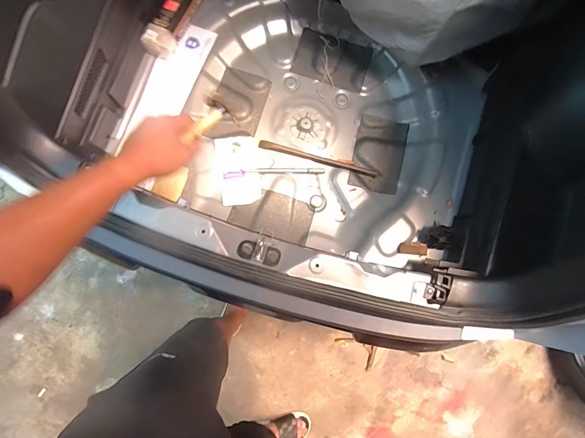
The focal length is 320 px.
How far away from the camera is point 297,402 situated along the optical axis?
1.27m

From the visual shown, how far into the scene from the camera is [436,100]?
2.922 ft

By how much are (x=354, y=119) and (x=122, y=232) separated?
0.70 metres

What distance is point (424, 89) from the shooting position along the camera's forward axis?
35.84 inches

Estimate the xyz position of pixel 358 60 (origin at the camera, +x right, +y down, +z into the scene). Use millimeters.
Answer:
(200, -481, 965)

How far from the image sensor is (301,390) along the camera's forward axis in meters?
1.28

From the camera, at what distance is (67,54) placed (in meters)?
0.75

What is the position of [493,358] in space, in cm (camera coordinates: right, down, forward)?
(80.9, 56.2, 128.1)

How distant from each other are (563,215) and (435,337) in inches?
15.42

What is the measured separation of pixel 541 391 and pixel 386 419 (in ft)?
2.05

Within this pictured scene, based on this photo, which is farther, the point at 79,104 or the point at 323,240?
the point at 323,240

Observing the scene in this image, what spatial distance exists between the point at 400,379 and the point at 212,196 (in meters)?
1.06

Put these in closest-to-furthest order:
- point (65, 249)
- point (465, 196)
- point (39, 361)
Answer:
point (65, 249) → point (465, 196) → point (39, 361)

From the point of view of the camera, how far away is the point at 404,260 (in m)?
0.85

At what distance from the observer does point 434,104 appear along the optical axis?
897 mm

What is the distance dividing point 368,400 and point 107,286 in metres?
1.14

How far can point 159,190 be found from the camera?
0.82 metres

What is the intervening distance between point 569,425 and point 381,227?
121.5 cm

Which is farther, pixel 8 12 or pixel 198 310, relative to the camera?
pixel 198 310

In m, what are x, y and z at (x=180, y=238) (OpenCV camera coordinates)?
(-0.248, 0.043, 0.706)

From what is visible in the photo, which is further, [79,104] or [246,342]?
[246,342]

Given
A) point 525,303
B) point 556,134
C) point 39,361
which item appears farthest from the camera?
point 39,361

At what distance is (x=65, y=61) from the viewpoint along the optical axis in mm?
748
